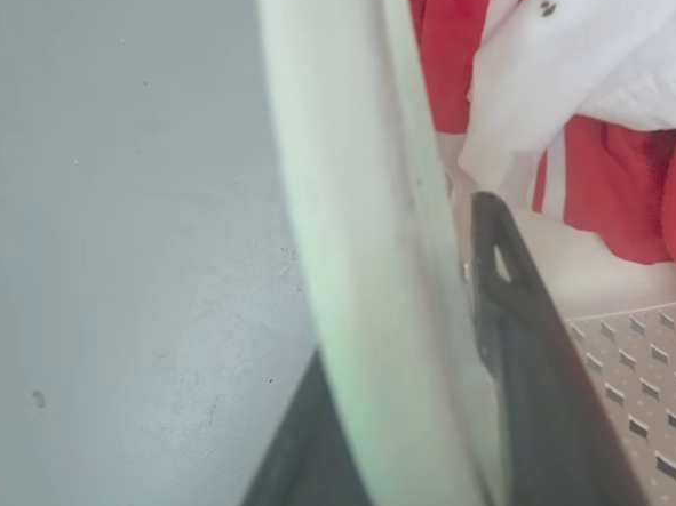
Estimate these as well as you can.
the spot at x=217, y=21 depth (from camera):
17 inches
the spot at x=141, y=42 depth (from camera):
18 inches
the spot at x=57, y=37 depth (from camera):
18 inches
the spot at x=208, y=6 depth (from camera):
17 inches
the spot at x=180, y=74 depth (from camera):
18 inches
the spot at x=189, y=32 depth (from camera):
17 inches
